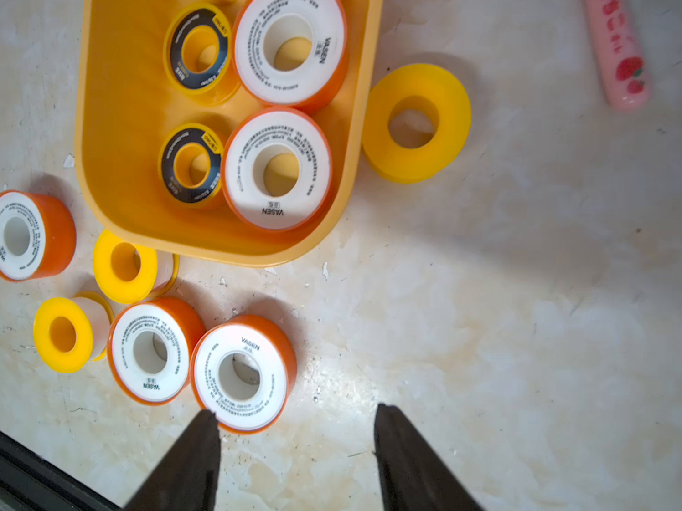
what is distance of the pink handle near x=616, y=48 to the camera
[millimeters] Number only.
180
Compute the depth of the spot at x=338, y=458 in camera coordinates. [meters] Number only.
0.224
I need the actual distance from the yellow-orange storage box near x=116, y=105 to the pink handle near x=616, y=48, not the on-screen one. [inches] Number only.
11.4
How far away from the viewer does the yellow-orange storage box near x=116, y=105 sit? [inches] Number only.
7.1
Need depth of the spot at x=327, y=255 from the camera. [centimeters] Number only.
21.4
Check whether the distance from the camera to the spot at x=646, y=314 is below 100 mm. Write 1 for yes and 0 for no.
0
